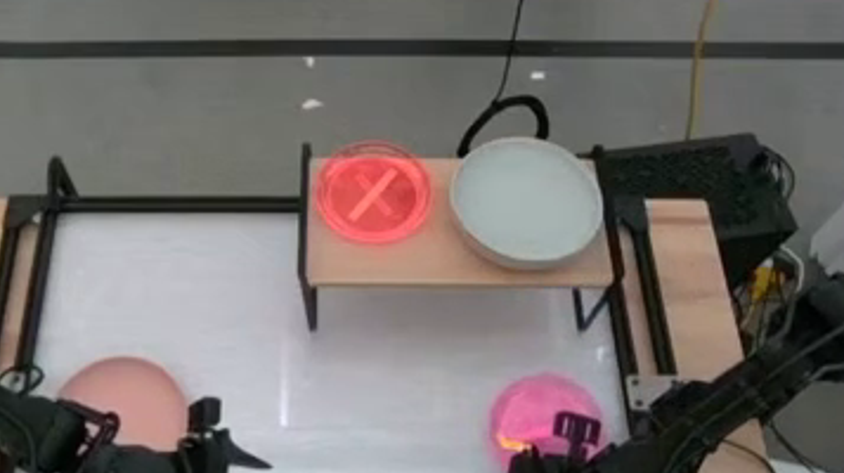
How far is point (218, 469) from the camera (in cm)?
75.5
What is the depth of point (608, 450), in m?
0.769
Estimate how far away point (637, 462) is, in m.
0.741
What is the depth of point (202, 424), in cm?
81.8
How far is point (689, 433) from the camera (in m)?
0.716
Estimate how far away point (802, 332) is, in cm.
71.3
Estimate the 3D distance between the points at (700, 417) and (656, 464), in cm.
6.3
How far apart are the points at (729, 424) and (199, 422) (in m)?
0.523
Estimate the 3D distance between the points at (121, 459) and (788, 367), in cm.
60.2
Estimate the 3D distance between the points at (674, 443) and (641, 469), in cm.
4.1
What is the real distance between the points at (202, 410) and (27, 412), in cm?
18.3
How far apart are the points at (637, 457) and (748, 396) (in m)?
0.117
